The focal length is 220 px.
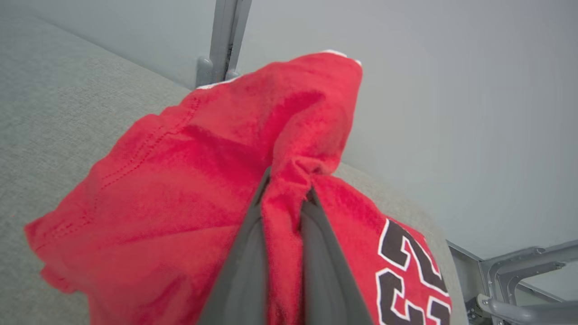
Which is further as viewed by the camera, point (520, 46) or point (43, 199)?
point (520, 46)

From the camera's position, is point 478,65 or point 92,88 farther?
point 478,65

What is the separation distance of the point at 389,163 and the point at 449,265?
0.359 m

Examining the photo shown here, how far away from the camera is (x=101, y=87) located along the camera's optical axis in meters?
0.202

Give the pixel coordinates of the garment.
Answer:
(189, 171)

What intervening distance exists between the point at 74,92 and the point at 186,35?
1.125ft

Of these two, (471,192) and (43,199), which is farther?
(471,192)

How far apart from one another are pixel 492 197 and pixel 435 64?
1.420 ft

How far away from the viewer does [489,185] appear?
548 millimetres

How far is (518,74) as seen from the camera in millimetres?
369

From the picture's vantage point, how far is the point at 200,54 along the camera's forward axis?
1.597 ft

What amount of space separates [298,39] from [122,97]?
1.072 ft

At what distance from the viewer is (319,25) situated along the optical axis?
396mm

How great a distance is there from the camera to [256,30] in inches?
16.84

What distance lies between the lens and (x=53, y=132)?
0.158m

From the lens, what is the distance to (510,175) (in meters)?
0.510

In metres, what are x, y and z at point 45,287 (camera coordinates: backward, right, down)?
(-0.111, -0.132, 0.070)

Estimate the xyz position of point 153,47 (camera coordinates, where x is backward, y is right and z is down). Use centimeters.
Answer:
(-49.6, -30.7, -25.4)
